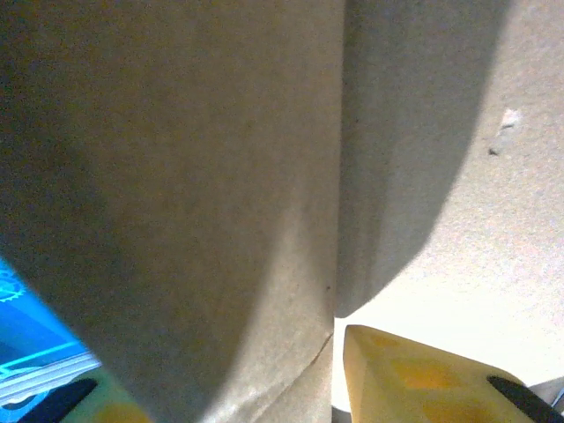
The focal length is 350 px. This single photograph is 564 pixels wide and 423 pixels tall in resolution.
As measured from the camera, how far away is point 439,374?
6.9cm

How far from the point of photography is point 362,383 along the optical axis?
74 mm

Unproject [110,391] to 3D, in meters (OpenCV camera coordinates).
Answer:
(-0.031, 0.031, 0.061)

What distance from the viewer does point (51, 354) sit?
729 millimetres

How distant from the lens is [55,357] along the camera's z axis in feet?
2.426

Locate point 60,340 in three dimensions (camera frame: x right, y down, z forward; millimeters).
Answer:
(-460, 259, 704)

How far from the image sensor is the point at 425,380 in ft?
0.235

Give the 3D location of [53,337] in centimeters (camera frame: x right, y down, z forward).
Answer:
(-46.3, 24.8, 68.7)

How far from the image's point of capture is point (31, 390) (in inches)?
28.99

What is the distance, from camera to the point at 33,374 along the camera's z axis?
2.413 ft

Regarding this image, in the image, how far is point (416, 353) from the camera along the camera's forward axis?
2.86 inches

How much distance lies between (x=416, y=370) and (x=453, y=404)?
0.52 inches

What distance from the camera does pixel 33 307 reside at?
595 mm
